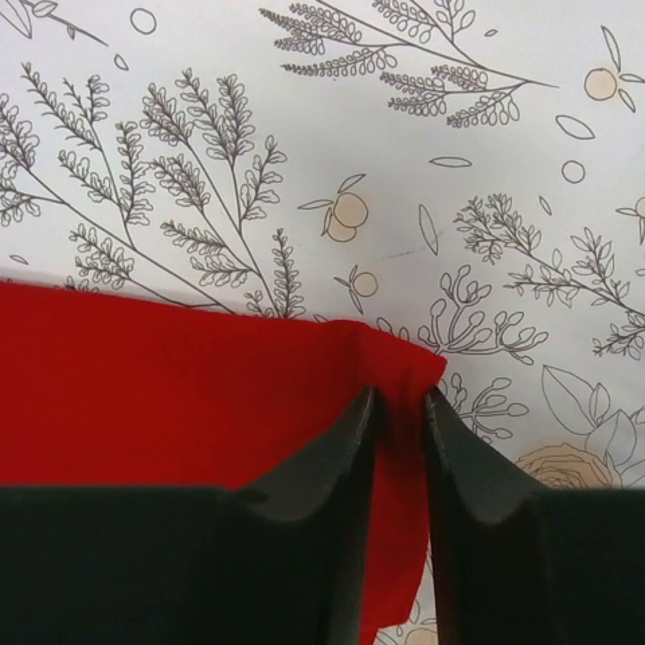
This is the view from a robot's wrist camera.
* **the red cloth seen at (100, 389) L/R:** Left
